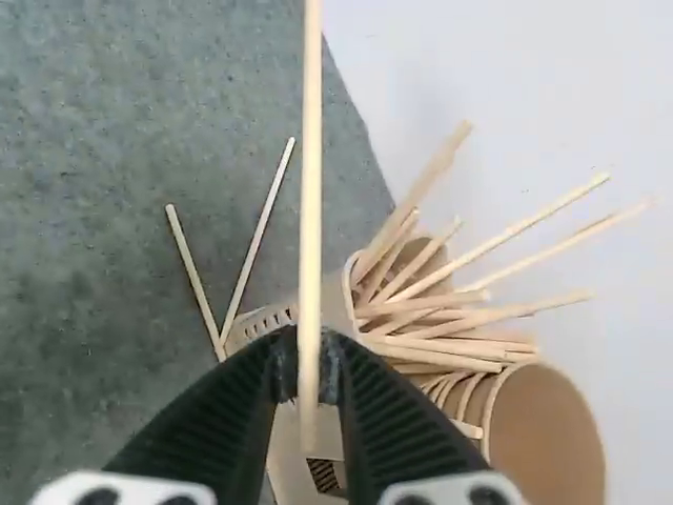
Prompt: Is pixel (417, 150) at less than 70 centimetres from the camera? (Y/N)
Response: Y

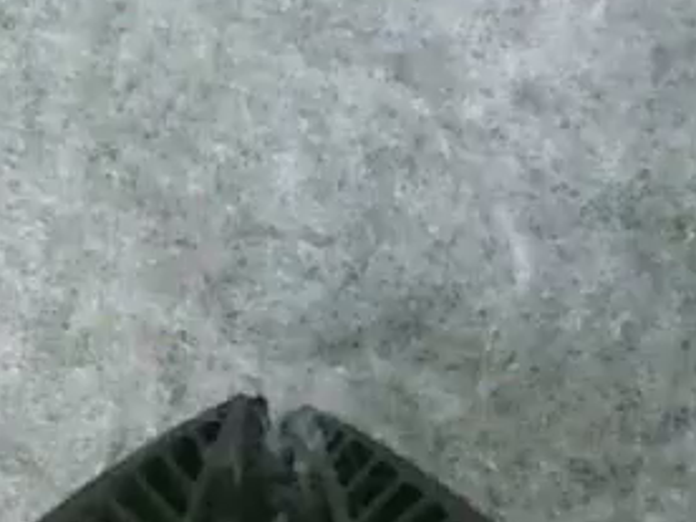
Prompt: Is pixel (361, 308) at less than 20 centimetres from the camera? (Y/N)
Response: Y

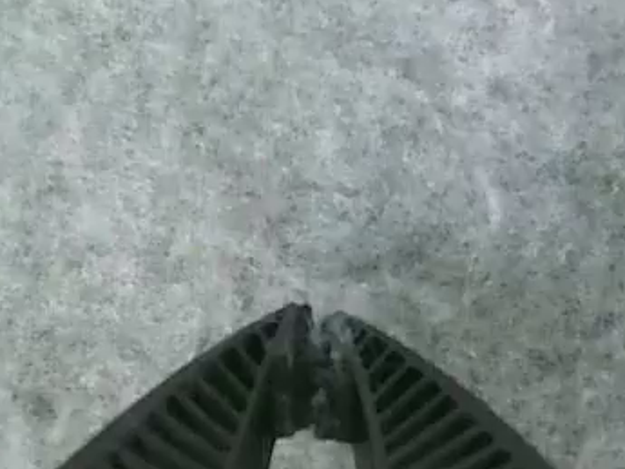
Prompt: Is pixel (9, 421) at less than 26 centimetres from the camera? (Y/N)
Response: Y

